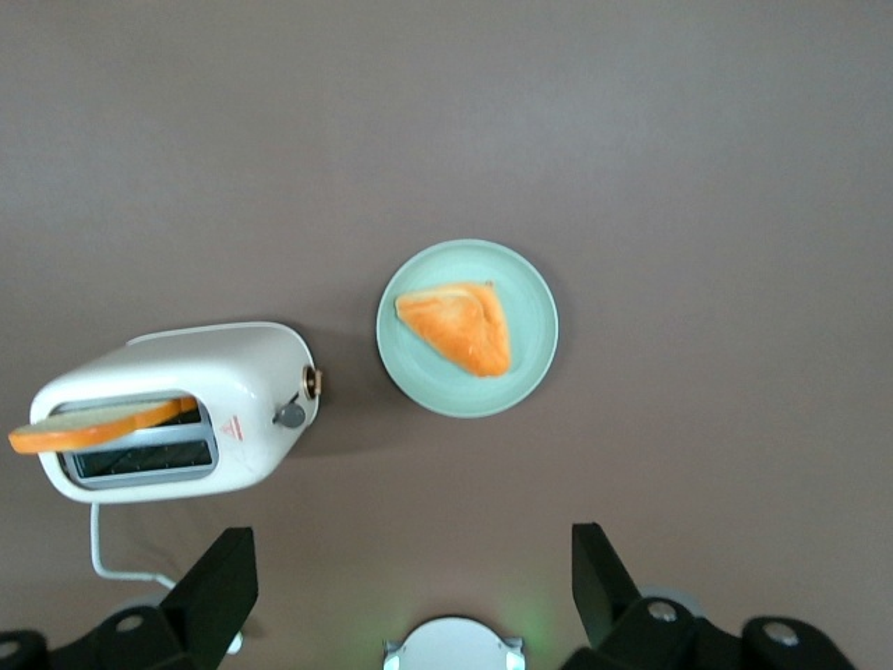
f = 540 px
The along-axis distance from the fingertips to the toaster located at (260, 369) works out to 34.1 centimeters.
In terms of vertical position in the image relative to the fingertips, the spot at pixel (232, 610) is further down.
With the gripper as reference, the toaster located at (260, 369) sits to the left.
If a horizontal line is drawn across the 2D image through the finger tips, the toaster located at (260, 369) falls above it.
